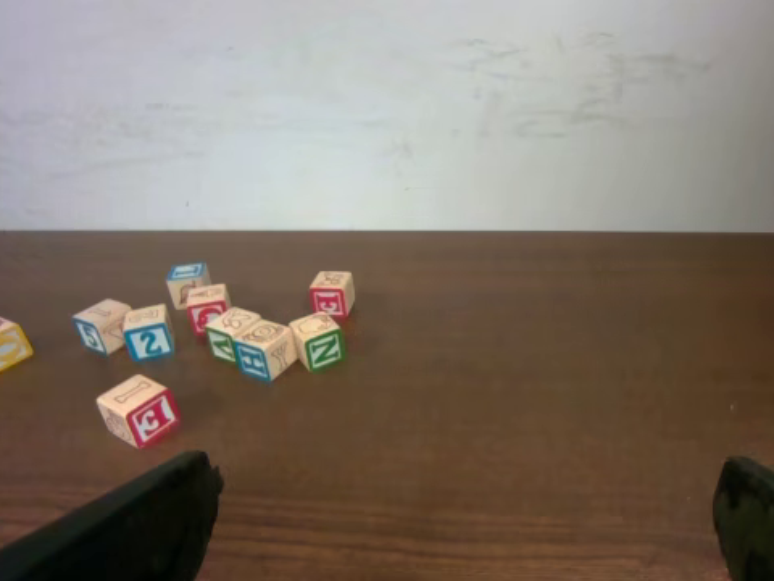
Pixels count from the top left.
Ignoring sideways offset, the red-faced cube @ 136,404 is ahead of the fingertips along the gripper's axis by 19.0 cm.
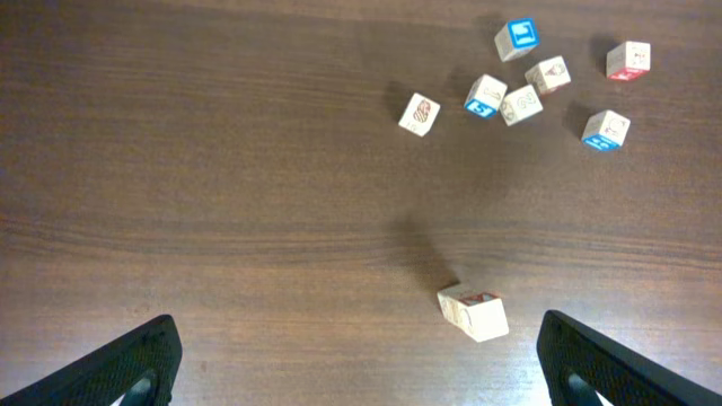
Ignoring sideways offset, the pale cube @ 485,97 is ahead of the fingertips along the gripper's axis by 32.8 cm.
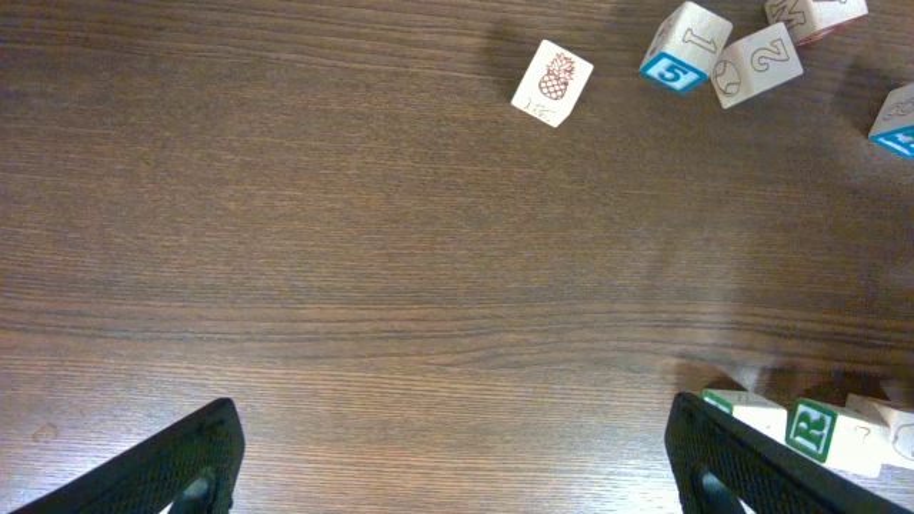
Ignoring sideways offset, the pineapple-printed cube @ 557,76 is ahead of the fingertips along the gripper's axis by 18.9 cm.
